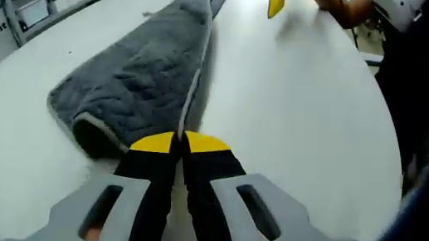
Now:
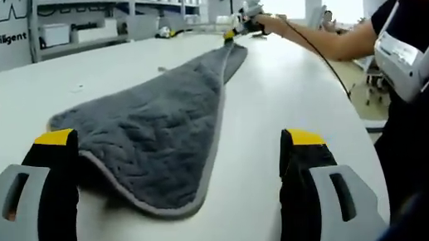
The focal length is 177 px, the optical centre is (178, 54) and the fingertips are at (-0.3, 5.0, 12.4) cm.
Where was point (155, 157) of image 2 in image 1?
[158, 104]
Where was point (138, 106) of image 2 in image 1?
[130, 56]
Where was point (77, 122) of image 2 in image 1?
[75, 90]
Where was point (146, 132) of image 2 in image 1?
[144, 79]
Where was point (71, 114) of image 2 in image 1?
[67, 83]
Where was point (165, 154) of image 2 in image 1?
[168, 99]
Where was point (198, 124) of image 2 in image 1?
[196, 62]
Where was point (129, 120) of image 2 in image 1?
[125, 71]
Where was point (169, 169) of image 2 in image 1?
[175, 117]
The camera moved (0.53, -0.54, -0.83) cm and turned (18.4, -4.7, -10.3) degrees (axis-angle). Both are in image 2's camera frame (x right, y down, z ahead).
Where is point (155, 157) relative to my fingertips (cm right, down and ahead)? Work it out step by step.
Match in image 1: (158, 104)
Lens distortion: too large to triangulate
Depth by eye ≈ 16.3 cm
Right of the camera ≈ -2.4 cm
Down from the camera ≈ 10.8 cm
From the fingertips = (right, down, depth) − fingertips = (-2.4, 10.8, 16.3) − (-0.3, 5.0, 12.4) = (-2.1, 5.8, 3.9) cm
Between the fingers? no
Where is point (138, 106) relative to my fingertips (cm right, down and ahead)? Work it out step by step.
Match in image 1: (130, 56)
Lens distortion: small
Corrected for the turn = (130, 56) rotated by (-18.4, 4.7, 10.3) degrees = (139, 106)
Parallax in x = 139 − 138 = 1 px, too small to triangulate
Depth by eye ≈ 27.5 cm
Right of the camera ≈ -6.5 cm
Down from the camera ≈ 8.5 cm
From the fingertips = (right, down, depth) − fingertips = (-6.5, 8.5, 27.5) − (-0.3, 5.0, 12.4) = (-6.2, 3.5, 15.1) cm
Between the fingers? no
